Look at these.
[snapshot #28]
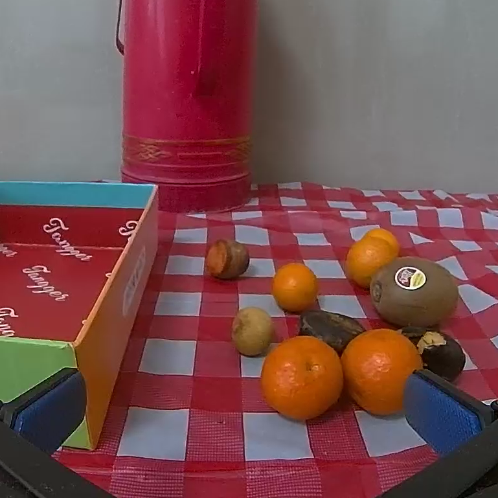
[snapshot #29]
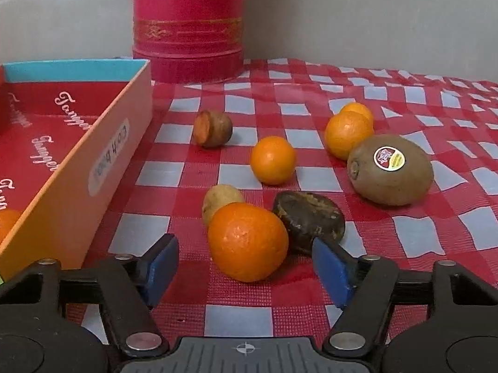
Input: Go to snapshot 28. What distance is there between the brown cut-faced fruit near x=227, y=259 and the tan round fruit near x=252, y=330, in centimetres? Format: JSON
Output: {"estimate_cm": 9.4}
